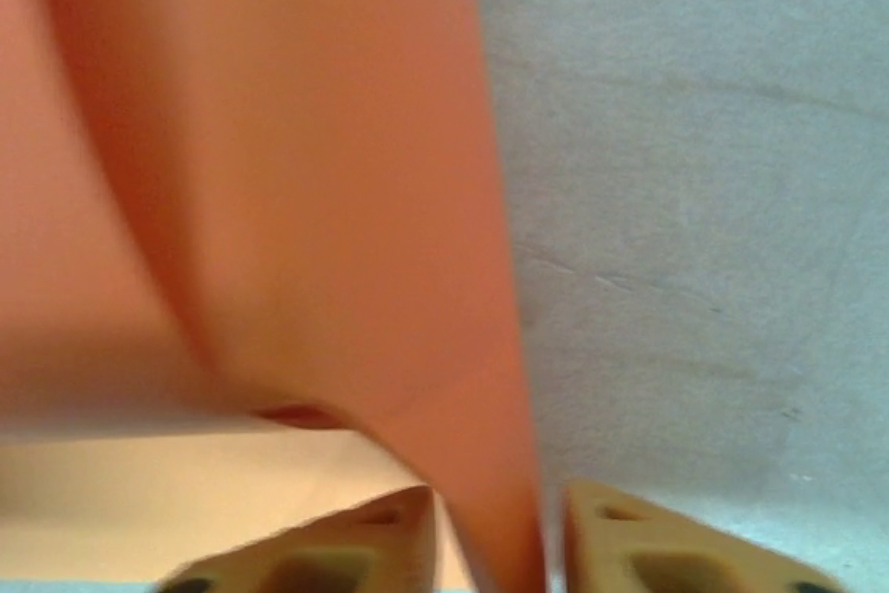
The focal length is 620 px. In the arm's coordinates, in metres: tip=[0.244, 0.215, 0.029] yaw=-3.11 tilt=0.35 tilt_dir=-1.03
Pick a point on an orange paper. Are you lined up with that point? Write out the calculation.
Orange paper: at (253, 182)
Where the gripper would land: (502, 512)
Offset right in the picture ≈ -0.035 m
Offset up in the picture ≈ 0.049 m
Picture right, in the arm's axes = (cos(yaw), sin(yaw)) = (cos(-3.11), sin(-3.11)) = (-1.000, -0.032)
Picture up, in the arm's axes = (-sin(yaw), cos(yaw)) = (0.032, -1.000)
Move = offset right × picture right + offset up × picture up = -0.035 × (-1.000, -0.032) + 0.049 × (0.032, -1.000) = (0.037, -0.048) m
Goal = tip + move = (0.244, 0.215) + (0.037, -0.048) = (0.281, 0.167) m
Length of the move = √(0.037² + (-0.048)²) = 0.061 m
Lined up (within 0.02 m)? 0.061 ≥ 0.02, so no
